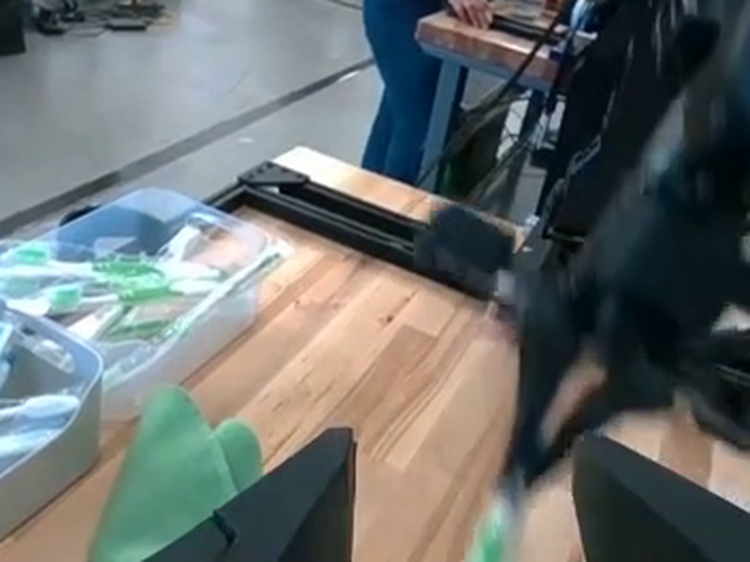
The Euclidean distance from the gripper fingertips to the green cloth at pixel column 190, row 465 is 38.7 centimeters.
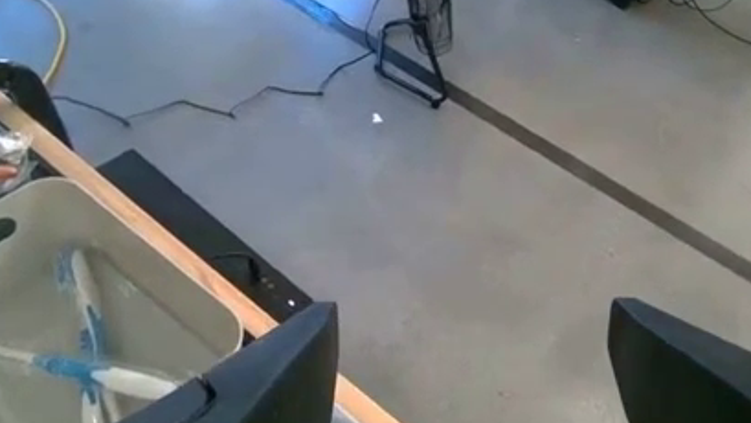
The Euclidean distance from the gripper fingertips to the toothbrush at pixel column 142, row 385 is 31.9 centimeters.
